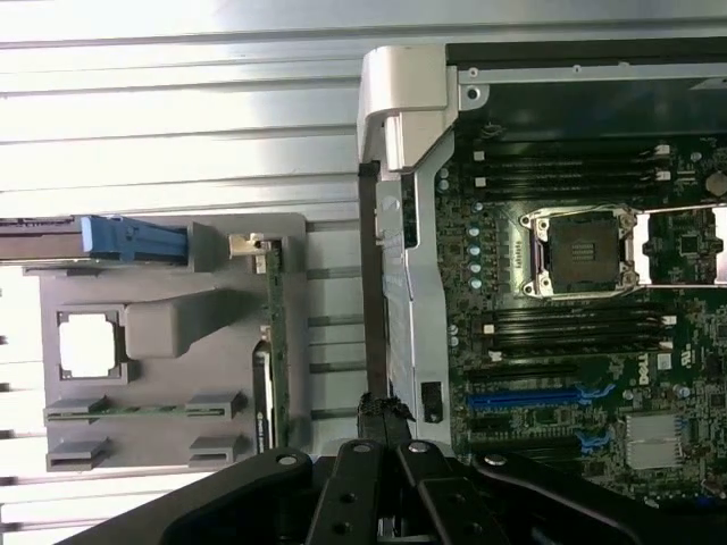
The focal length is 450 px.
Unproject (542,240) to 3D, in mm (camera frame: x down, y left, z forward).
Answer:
(-30, -146, 361)

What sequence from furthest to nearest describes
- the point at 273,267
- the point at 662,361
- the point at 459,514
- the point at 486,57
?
1. the point at 662,361
2. the point at 273,267
3. the point at 486,57
4. the point at 459,514

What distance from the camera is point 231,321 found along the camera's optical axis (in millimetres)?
371

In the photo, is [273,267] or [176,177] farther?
[176,177]

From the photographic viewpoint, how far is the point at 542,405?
14.50 inches

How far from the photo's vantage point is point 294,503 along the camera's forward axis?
9.6cm

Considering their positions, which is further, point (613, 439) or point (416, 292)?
point (613, 439)

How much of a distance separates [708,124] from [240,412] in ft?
1.41

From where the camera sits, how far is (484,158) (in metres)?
0.35

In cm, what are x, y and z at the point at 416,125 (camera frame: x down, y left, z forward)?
(-7.2, -2.5, 21.0)

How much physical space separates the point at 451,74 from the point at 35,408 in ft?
1.36

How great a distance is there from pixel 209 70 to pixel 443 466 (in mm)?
372

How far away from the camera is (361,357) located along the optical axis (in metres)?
0.38

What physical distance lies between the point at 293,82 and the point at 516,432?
1.128ft

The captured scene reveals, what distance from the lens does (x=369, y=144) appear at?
268mm

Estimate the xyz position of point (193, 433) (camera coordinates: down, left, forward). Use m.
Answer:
(0.129, 0.140, 0.369)

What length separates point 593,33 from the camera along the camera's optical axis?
37.3cm

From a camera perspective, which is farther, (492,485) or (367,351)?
(367,351)

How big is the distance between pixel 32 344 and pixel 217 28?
0.31 meters

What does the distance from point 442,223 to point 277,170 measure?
14.3 cm

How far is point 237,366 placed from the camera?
1.223ft

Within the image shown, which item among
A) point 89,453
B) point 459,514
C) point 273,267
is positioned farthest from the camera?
point 89,453

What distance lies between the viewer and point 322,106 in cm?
37.1
